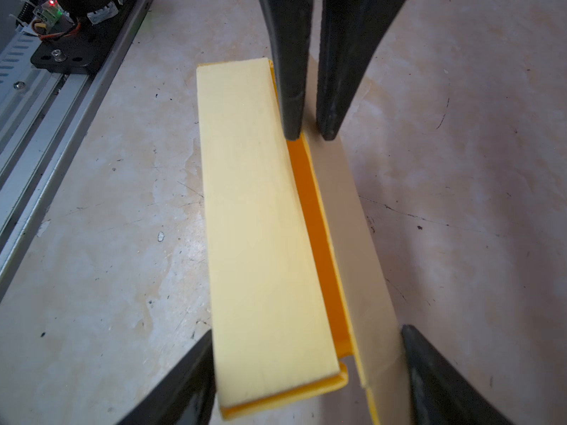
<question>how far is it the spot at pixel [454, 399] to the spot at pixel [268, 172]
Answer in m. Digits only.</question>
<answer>0.092</answer>
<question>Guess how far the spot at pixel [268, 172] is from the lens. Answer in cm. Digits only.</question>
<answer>10.4</answer>
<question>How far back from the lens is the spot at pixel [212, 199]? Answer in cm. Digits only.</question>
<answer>10.3</answer>
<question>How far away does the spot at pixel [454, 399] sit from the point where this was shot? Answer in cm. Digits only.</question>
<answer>5.8</answer>
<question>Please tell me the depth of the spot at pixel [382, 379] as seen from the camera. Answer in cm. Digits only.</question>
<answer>7.3</answer>
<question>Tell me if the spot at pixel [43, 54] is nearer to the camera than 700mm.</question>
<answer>yes</answer>
